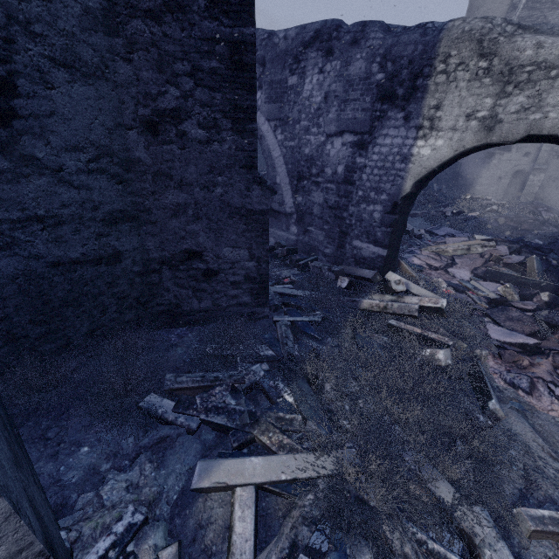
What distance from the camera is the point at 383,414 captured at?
2977 millimetres

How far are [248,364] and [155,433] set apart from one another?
1.27m

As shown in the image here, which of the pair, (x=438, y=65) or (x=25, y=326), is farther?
(x=438, y=65)

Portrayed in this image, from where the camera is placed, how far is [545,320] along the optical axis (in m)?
4.82

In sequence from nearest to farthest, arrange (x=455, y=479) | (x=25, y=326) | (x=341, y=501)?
(x=341, y=501)
(x=455, y=479)
(x=25, y=326)

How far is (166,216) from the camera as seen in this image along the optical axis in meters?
3.66

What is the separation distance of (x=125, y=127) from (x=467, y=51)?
4.44 metres

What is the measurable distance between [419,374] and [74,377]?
13.6 ft

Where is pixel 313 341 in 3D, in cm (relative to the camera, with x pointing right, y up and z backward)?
(45, -82, -372)

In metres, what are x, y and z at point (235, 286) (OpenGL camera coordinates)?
(-0.69, -0.12, -4.36)

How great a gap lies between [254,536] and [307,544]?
39 centimetres

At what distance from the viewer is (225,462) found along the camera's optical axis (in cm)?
249

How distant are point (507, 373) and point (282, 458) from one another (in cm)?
340

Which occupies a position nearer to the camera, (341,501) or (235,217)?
(341,501)

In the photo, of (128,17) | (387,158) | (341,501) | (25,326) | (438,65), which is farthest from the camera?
(387,158)

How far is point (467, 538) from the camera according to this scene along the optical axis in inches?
84.9

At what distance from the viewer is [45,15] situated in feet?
7.91

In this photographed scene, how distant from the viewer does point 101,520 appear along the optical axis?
7.06 ft

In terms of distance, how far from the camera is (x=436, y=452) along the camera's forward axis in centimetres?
261

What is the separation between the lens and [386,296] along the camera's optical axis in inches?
197

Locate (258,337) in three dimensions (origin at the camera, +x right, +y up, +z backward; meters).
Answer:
(-0.32, -0.87, -4.19)

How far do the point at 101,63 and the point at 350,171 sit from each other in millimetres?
3974
